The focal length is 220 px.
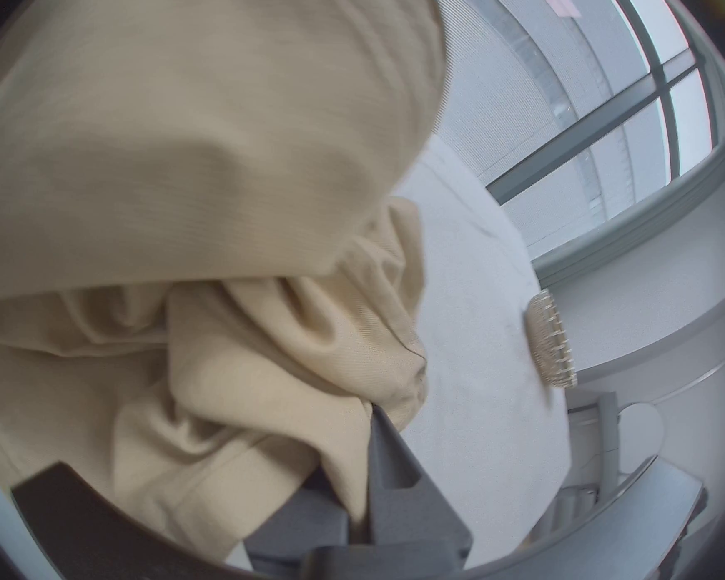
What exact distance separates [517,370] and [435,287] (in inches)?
10.49

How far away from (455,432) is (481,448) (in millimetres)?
67

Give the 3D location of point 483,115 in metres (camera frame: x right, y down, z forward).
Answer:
(0.655, -0.927, 0.868)

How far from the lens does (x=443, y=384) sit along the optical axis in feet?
0.669

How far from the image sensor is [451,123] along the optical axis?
3.077ft

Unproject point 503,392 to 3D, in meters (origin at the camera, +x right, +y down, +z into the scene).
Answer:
(0.222, 0.159, 0.283)

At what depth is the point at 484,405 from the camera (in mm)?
238

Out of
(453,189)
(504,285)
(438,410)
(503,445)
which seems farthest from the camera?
(453,189)

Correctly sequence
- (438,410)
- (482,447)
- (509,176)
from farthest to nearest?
(509,176) > (482,447) > (438,410)

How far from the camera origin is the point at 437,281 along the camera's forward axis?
27.3cm

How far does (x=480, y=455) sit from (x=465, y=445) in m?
0.043

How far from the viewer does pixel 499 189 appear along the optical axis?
1160 millimetres

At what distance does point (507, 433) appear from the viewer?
252mm

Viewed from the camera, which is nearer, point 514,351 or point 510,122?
point 514,351

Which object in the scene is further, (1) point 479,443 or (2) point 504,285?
(2) point 504,285

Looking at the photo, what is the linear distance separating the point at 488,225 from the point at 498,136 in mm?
805

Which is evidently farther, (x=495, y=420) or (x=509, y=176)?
(x=509, y=176)

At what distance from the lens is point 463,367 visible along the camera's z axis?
23.7 centimetres

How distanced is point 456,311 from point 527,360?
293mm

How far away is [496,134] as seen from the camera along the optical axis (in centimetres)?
94.0

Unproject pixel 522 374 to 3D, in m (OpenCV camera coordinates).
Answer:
(0.319, 0.165, 0.354)

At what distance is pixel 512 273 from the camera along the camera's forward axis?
0.611 metres

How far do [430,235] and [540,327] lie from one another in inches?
14.19
